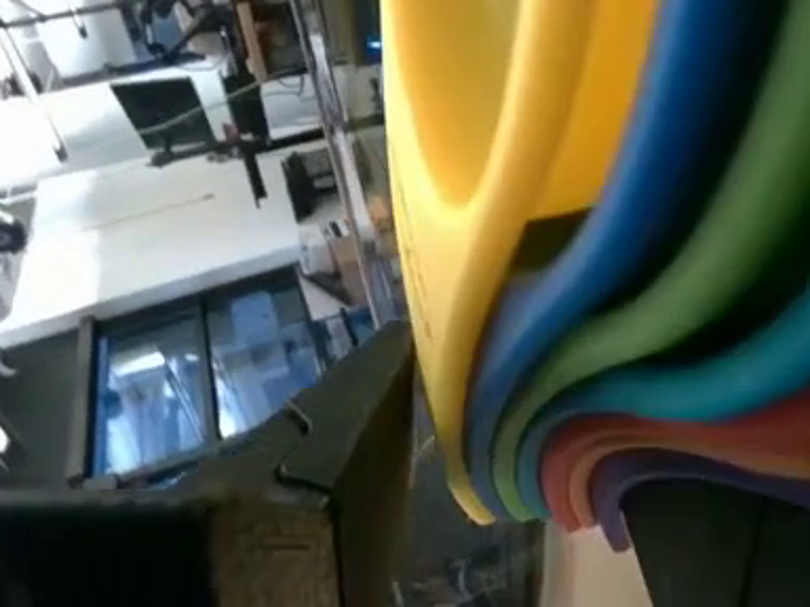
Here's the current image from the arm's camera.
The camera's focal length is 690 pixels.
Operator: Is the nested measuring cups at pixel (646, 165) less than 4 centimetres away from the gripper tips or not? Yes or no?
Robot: no
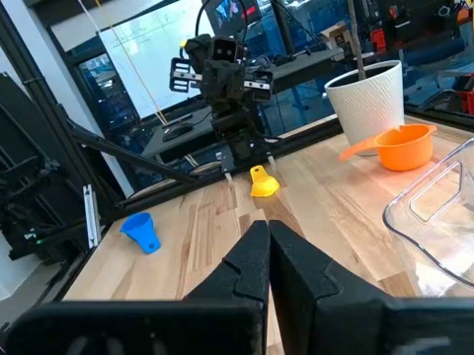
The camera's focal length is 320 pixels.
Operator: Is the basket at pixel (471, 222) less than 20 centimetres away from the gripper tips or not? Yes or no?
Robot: no
